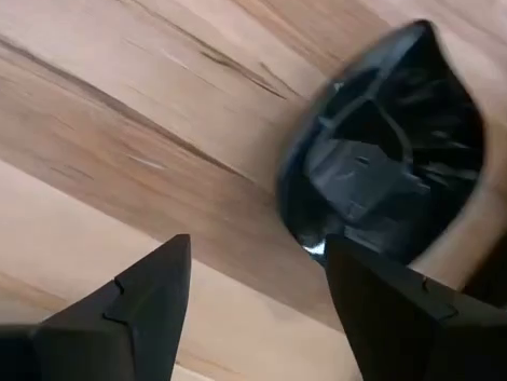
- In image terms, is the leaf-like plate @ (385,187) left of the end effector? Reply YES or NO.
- NO
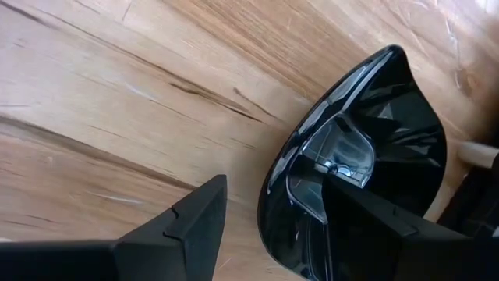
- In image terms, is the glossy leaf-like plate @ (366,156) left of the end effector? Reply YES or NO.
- NO
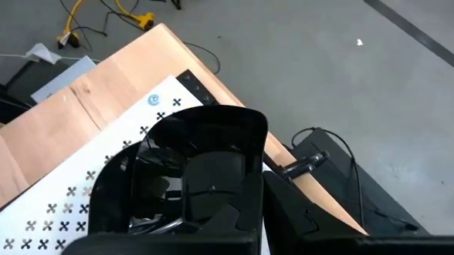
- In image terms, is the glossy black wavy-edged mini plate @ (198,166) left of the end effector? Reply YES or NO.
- YES
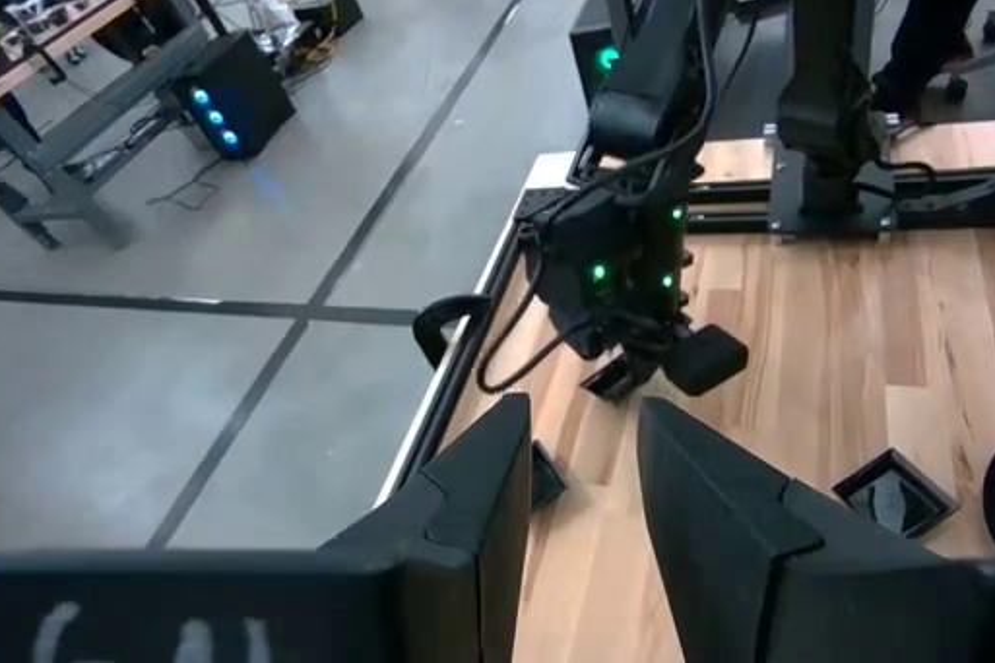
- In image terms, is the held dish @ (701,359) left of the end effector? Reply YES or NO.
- NO
